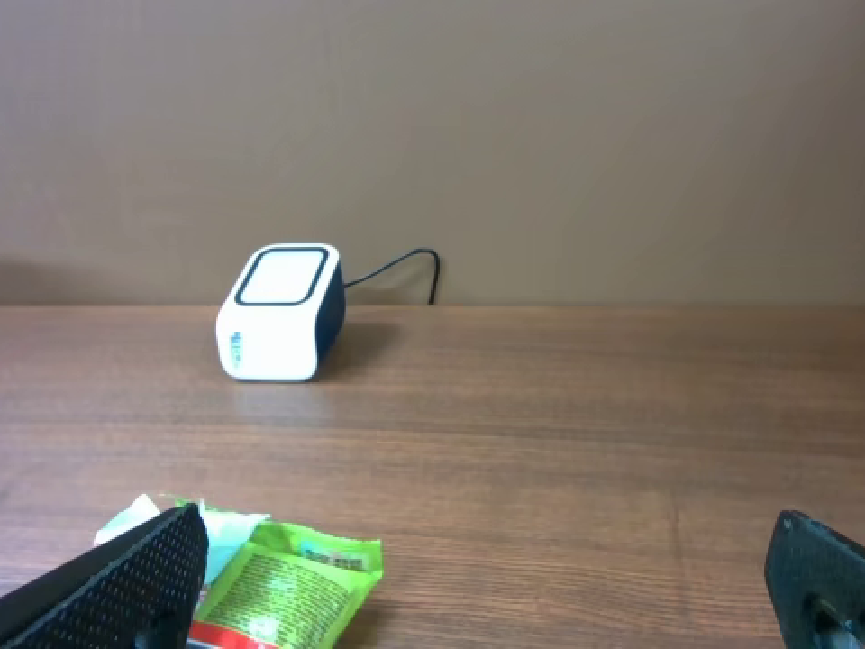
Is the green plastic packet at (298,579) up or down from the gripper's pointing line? Down.
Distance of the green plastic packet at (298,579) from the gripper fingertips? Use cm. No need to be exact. 21cm.
